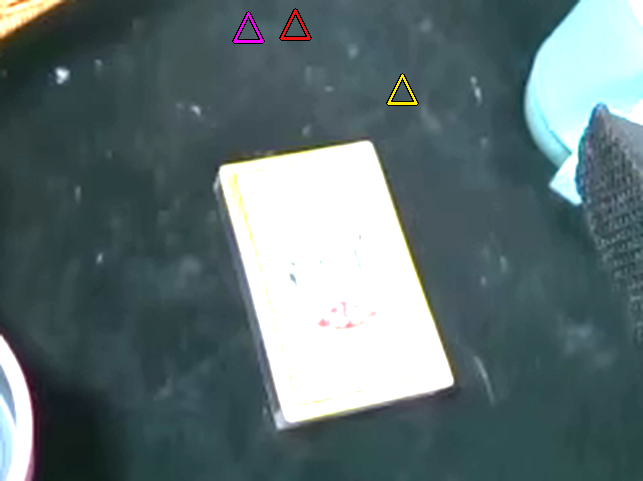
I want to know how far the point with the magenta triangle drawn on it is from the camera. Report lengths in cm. 36.4
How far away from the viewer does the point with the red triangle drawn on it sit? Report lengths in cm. 37.1
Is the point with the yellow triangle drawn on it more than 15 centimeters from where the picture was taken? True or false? True
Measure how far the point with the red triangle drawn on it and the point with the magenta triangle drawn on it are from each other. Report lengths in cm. 2.1
